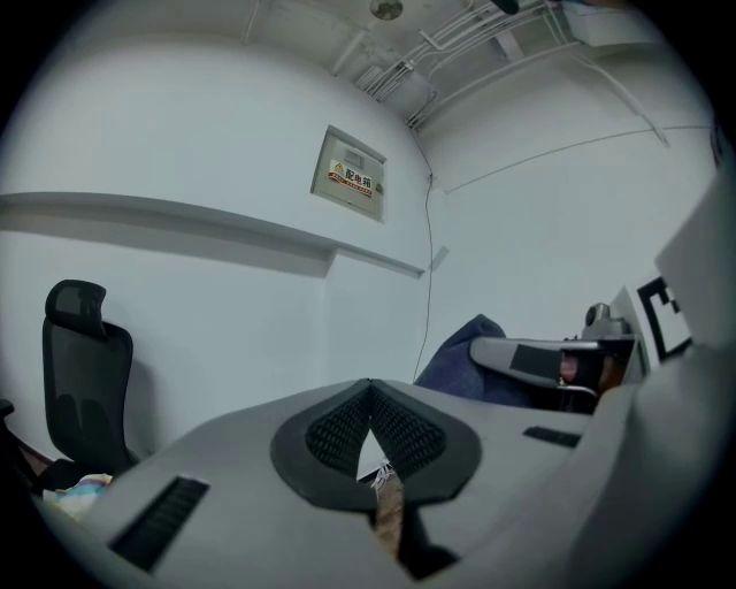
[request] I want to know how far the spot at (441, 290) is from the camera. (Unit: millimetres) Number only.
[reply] 1166
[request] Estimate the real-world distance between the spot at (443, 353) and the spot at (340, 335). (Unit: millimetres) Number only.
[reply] 713
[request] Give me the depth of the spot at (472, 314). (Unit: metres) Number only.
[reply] 0.981
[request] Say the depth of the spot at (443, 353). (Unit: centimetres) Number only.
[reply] 15.0
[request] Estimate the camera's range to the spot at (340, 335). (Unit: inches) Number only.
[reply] 32.2
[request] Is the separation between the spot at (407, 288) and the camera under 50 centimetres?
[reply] nope
